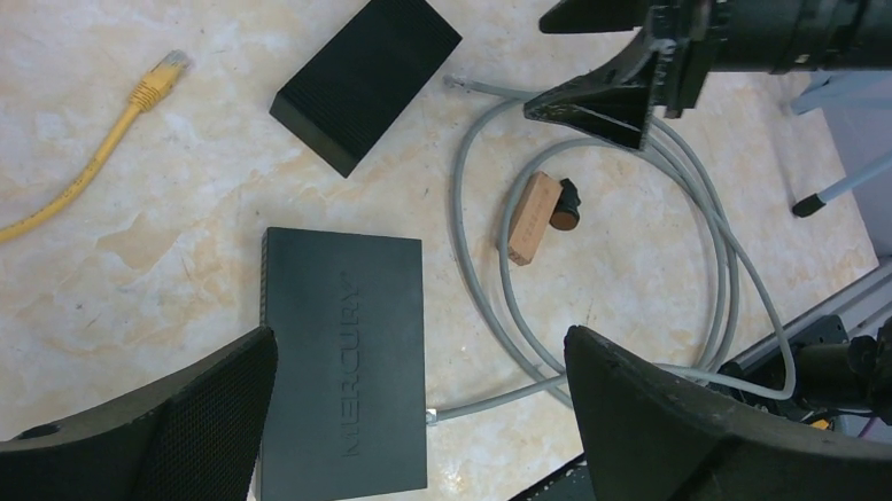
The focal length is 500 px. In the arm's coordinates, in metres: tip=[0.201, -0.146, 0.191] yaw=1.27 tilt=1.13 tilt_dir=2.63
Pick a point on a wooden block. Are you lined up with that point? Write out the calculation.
Wooden block: pixel (543, 189)
Where the gripper would land if it went straight down: (312, 360)
Gap right in the picture ≈ 0.177 m
Gap up in the picture ≈ 0.138 m
Picture right, in the arm's axes = (cos(yaw), sin(yaw)) = (cos(1.27), sin(1.27)) = (0.296, 0.955)
Picture up, in the arm's axes = (-sin(yaw), cos(yaw)) = (-0.955, 0.296)
Move = gap right * picture right + gap up * picture up = 0.177 * (0.296, 0.955) + 0.138 * (-0.955, 0.296) = (-0.079, 0.210) m
Target = tip + move = (0.201, -0.146) + (-0.079, 0.210) = (0.122, 0.064) m
Distance to move = sqrt((-0.079)^2 + 0.210^2) = 0.224 m
Lined up (within 0.02 m)? 0.224 >= 0.02, so no
